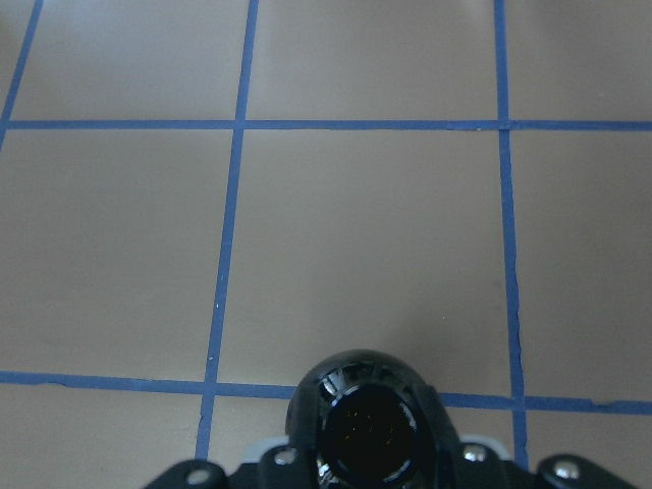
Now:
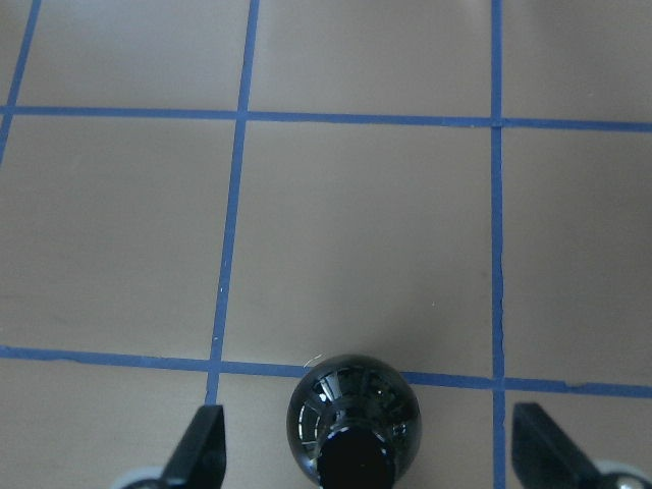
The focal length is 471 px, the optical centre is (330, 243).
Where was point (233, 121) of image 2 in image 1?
[231, 130]
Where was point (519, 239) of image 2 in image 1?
[533, 246]
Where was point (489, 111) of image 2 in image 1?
[496, 114]
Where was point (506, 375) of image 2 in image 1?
[526, 393]
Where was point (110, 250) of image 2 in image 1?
[101, 265]
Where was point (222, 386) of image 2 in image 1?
[217, 410]
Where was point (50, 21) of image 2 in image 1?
[46, 37]
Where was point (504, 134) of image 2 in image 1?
[513, 137]
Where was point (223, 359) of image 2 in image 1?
[219, 380]
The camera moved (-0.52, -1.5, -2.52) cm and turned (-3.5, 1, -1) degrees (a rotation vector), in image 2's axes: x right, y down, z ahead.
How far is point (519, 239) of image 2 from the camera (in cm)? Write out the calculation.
In image 1: (533, 246)
Lens distortion: small
With the camera's turn undone = (533, 246) rotated by (3.5, -1, 1) degrees = (524, 221)
Disparity in y = 221 - 239 = -18 px
Pixels from centre = 221 - 243 = -22 px
Depth = (focal length · move down - pixels from centre · move ahead) / disparity = (471 · (-1.5) - (-22) · (-2.52)) / (-18) = (-706.5 - 55.44) / (-18) = -761.94 / (-18) = 42.3 cm
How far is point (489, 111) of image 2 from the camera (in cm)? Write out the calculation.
In image 1: (496, 114)
Lens distortion: small
With the camera's turn undone = (496, 114) rotated by (3.5, -1, 1) degrees = (492, 86)
Disparity in y = 86 - 111 = -25 px
Pixels from centre = 86 - 243 = -157 px
Depth = (focal length · move down - pixels from centre · move ahead) / disparity = (471 · (-1.5) - (-157) · (-2.52)) / (-25) = (-706.5 - 395.64) / (-25) = -1102.14 / (-25) = 44.1 cm
